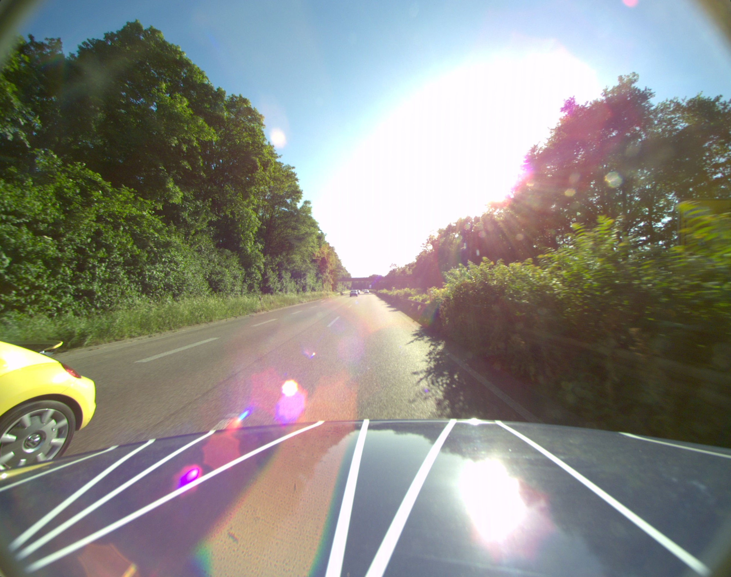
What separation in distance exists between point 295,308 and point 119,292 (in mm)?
13815

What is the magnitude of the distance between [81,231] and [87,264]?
5.53 ft

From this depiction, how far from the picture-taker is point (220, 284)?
1991cm

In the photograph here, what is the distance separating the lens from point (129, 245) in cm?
1124

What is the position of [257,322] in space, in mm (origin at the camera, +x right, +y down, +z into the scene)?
(-6168, 1742, 14466)

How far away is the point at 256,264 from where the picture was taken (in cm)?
2654

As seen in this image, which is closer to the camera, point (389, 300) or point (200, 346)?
point (200, 346)

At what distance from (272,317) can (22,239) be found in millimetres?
10335

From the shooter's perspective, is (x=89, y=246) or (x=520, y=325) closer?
(x=520, y=325)

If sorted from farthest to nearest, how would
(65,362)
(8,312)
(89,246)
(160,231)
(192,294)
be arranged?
1. (192,294)
2. (160,231)
3. (89,246)
4. (8,312)
5. (65,362)

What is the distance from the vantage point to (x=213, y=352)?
24.4 ft

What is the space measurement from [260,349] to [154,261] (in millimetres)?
9781

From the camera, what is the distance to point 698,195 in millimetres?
16178

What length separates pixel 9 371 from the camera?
223 cm

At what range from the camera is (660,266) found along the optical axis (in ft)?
8.59

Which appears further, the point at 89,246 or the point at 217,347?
the point at 89,246

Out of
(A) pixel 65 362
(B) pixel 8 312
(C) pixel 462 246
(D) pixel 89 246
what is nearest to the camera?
(A) pixel 65 362

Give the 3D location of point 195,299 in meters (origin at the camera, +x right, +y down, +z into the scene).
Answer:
(-9.51, 0.46, 14.22)

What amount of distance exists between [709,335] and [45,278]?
48.9 feet

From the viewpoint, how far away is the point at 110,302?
35.3ft

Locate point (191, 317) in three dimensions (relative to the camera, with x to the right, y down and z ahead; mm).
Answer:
(-8721, 1288, 12796)

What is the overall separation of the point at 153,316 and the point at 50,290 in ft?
9.42

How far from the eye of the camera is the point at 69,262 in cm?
929
